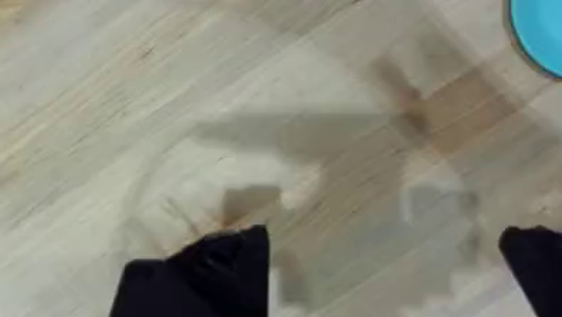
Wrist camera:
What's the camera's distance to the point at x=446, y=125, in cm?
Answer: approximately 39.9 cm
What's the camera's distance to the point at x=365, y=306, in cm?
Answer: approximately 39.2 cm
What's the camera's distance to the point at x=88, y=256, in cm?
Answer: approximately 39.6 cm
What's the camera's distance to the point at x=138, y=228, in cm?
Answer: approximately 39.7 cm
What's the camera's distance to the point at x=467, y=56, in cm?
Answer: approximately 40.2 cm
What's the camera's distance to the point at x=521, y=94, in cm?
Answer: approximately 40.0 cm
